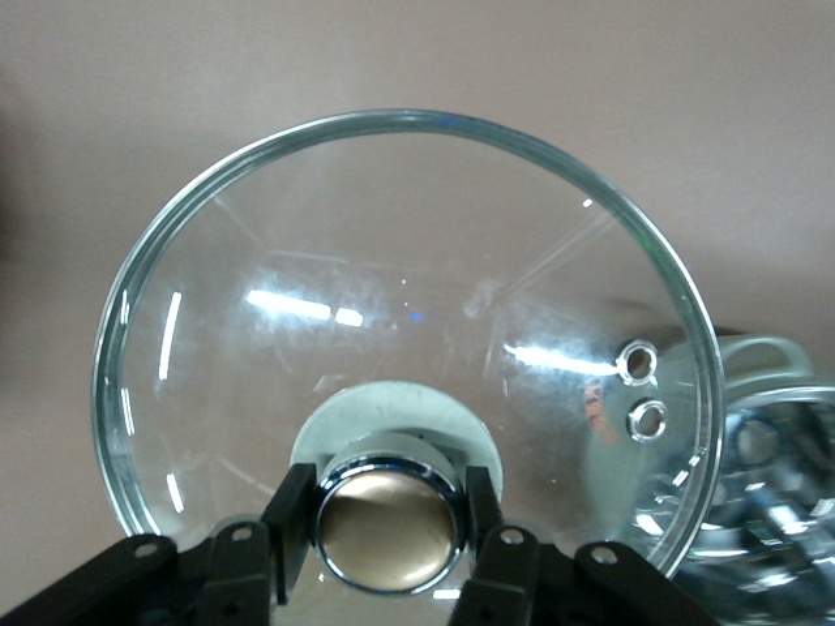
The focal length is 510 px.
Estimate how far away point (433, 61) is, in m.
0.437
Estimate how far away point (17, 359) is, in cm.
53.9
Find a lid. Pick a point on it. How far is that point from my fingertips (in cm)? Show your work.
Where the fingertips would meet: pixel (389, 509), depth: about 16.4 cm
Lid: pixel (270, 316), depth: about 21.3 cm
Forward = object depth - fingertip depth = 21.3 - 16.4 = 4.9 cm
Right of the fingertips: about -5.3 cm
Down from the fingertips: about -6.3 cm
Total distance = sqrt(forward^2 + right^2 + down^2) = sqrt(4.9^2 + (-5.3)^2 + (-6.3)^2) = 9.6 cm
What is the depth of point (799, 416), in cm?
42.2
